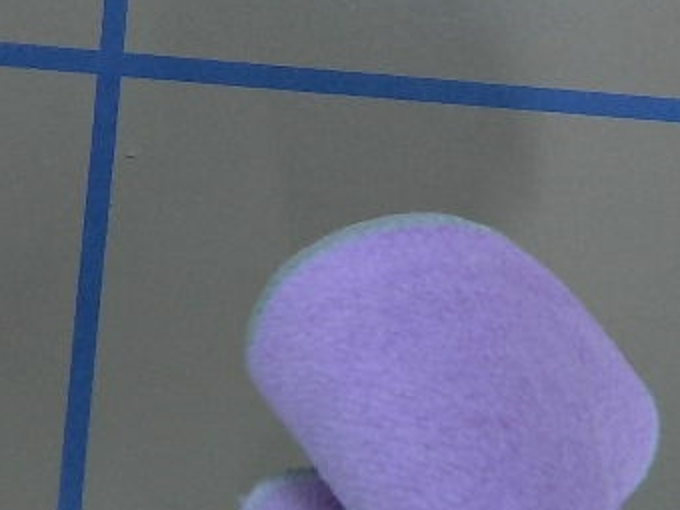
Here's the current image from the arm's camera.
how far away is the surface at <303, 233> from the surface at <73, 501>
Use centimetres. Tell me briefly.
roughly 14.7cm

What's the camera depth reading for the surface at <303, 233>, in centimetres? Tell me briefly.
Close to 39.2cm.

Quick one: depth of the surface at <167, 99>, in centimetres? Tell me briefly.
Estimated at 39.1cm.

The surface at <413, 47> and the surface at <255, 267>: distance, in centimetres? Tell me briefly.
Somewhere around 11.4cm.

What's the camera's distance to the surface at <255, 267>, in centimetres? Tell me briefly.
The depth is 39.3cm.

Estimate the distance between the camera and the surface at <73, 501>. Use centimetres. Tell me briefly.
Looks like 40.3cm.

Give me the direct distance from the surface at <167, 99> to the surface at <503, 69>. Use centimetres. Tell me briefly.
About 14.2cm apart.

